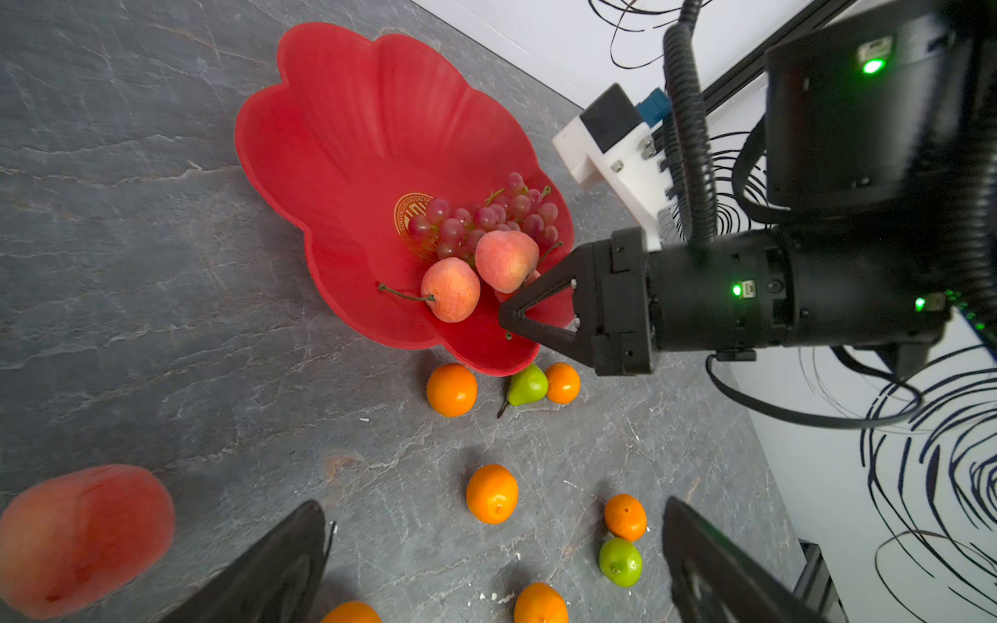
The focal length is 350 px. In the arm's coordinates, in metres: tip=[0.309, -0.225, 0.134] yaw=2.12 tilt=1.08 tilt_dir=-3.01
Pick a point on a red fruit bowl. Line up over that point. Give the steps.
Red fruit bowl: at (372, 133)
Spot straight below the gripper: (346, 513)
Error right in the image ≈ -0.030 m (measured parallel to the ground, though from here the point appears right of the landing spot)
Error up in the image ≈ 0.244 m
Image right, in the arm's axes = (cos(yaw), sin(yaw)) = (cos(2.12), sin(2.12)) = (-0.522, 0.853)
Image up, in the arm's axes = (-sin(yaw), cos(yaw)) = (-0.853, -0.522)
Move = error right * image right + error up * image up = -0.030 * (-0.522, 0.853) + 0.244 * (-0.853, -0.522) = (-0.192, -0.153) m
New position = tip + move = (0.309, -0.225) + (-0.192, -0.153) = (0.117, -0.378) m
Distance to move = sqrt((-0.192)^2 + (-0.153)^2) = 0.246 m
Lined up before the move (within 0.02 m)? 0.246 >= 0.02, so no
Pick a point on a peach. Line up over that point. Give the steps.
Peach: at (507, 254)
Spot straight below the gripper: (346, 513)
Error right in the image ≈ 0.055 m
Error up in the image ≈ 0.140 m
Image right, in the arm's axes = (cos(yaw), sin(yaw)) = (cos(2.12), sin(2.12)) = (-0.522, 0.853)
Image up, in the arm's axes = (-sin(yaw), cos(yaw)) = (-0.853, -0.522)
Move = error right * image right + error up * image up = 0.055 * (-0.522, 0.853) + 0.140 * (-0.853, -0.522) = (-0.148, -0.026) m
New position = tip + move = (0.309, -0.225) + (-0.148, -0.026) = (0.161, -0.251) m
Distance to move = sqrt((-0.148)^2 + (-0.026)^2) = 0.150 m
Lined up before the move (within 0.02 m)? 0.150 >= 0.02, so no
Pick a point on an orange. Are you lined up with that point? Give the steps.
Orange: at (493, 487)
Spot straight below the gripper: (346, 513)
Error right in the image ≈ 0.076 m
Error up in the image ≈ 0.012 m
Image right, in the arm's axes = (cos(yaw), sin(yaw)) = (cos(2.12), sin(2.12)) = (-0.522, 0.853)
Image up, in the arm's axes = (-sin(yaw), cos(yaw)) = (-0.853, -0.522)
Move = error right * image right + error up * image up = 0.076 * (-0.522, 0.853) + 0.012 * (-0.853, -0.522) = (-0.050, 0.059) m
New position = tip + move = (0.309, -0.225) + (-0.050, 0.059) = (0.259, -0.166) m
Distance to move = sqrt((-0.050)^2 + 0.059^2) = 0.077 m
Lined up (within 0.02 m)? 0.077 >= 0.02, so no
